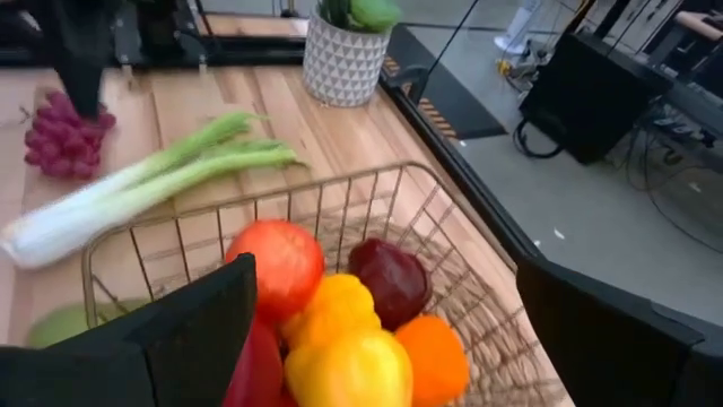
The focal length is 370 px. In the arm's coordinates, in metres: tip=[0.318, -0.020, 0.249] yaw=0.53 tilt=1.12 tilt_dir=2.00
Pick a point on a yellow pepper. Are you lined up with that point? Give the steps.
Yellow pepper: pixel (351, 367)
Spot straight below the gripper: below the image
Gap right in the image: about 0.014 m
Gap up in the image: about 0.017 m
Image right, in the arm's axes = (cos(yaw), sin(yaw)) = (cos(0.53), sin(0.53)) = (0.863, 0.506)
Image up, in the arm's axes = (-sin(yaw), cos(yaw)) = (-0.506, 0.863)
Move = gap right * image right + gap up * image up = 0.014 * (0.863, 0.506) + 0.017 * (-0.506, 0.863) = (0.003, 0.022) m
Target = tip + move = (0.318, -0.020) + (0.003, 0.022) = (0.321, 0.002) m
Length of the move = sqrt(0.003^2 + 0.022^2) = 0.022 m
Lined up (within 0.02 m)? 0.022 >= 0.02, so no
